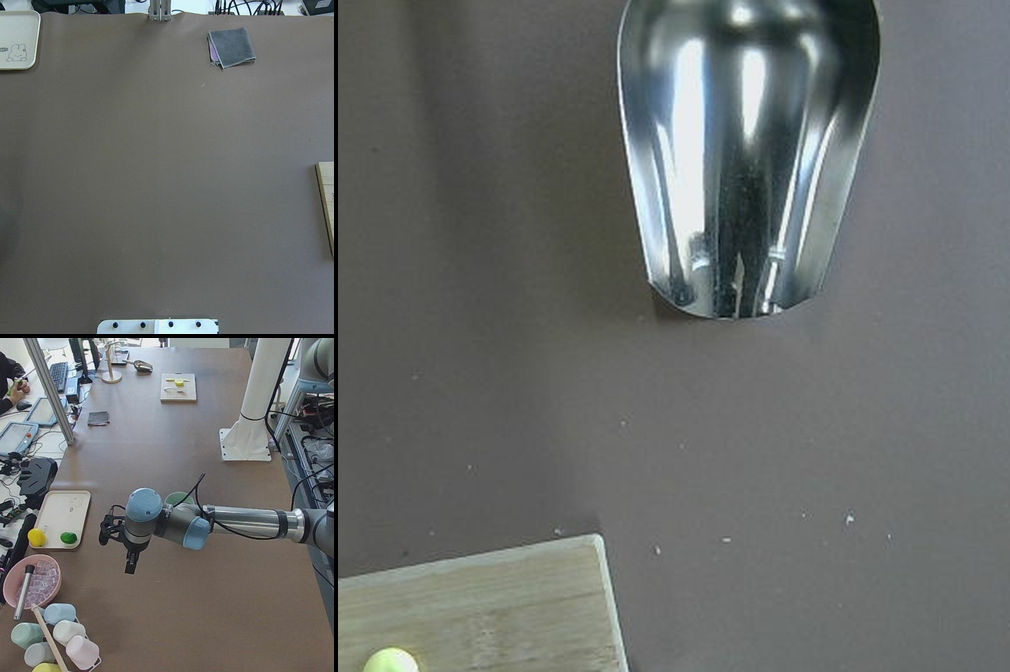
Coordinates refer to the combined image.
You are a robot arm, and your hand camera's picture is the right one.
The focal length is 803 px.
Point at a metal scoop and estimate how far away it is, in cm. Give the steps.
Position in the image: (748, 131)
Endpoints: (623, 127), (866, 127)
Size in the image = 866 - 623 = 243 px
Real size ≈ 9.2 cm
Depth = focal length * real size / size in the image = 803 * 9.2 / 243 = 30.4 cm
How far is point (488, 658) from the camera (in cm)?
32.4
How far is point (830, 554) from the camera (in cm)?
33.6
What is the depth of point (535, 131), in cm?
33.6
